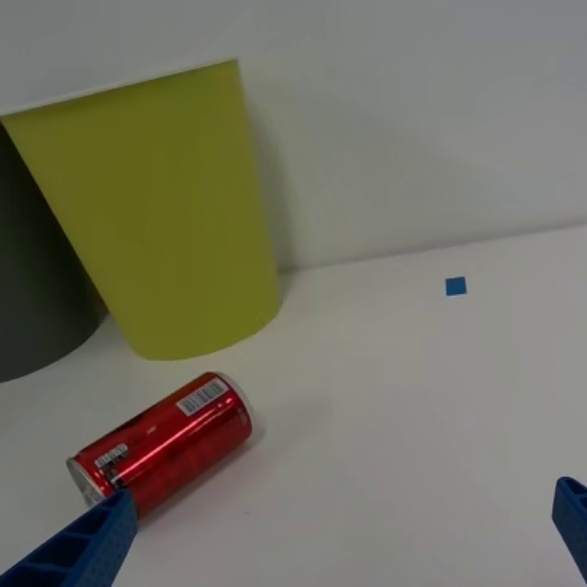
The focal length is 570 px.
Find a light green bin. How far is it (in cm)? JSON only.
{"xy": [167, 212], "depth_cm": 44.2}
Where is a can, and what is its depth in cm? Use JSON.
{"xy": [161, 439], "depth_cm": 33.1}
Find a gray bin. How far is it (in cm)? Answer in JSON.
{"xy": [35, 292], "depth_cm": 53.7}
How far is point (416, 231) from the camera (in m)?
0.624
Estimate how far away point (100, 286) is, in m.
0.497
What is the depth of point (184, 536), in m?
0.319
